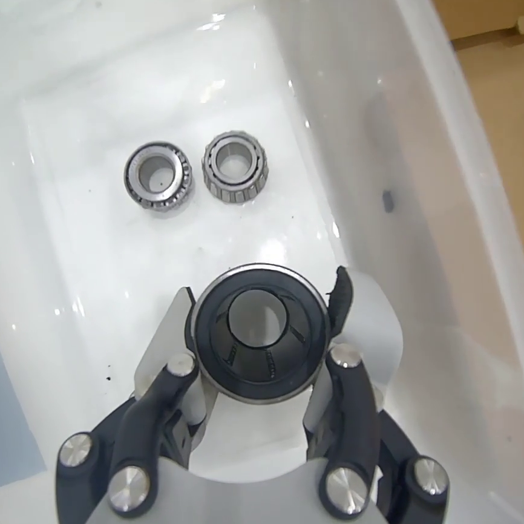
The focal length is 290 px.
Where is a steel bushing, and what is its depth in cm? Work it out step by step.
Position in the image: (235, 166)
Endpoints: (229, 131), (241, 202)
Size in the image = √((241 - 229)² + (202 - 131)²) = 72 px
Real size ≈ 3.8 cm
Distance = focal length × real size / size in the image = 290 × 3.8 / 72 = 15.3 cm
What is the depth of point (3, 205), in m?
0.176
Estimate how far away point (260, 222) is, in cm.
17.1
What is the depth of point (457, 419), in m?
0.117
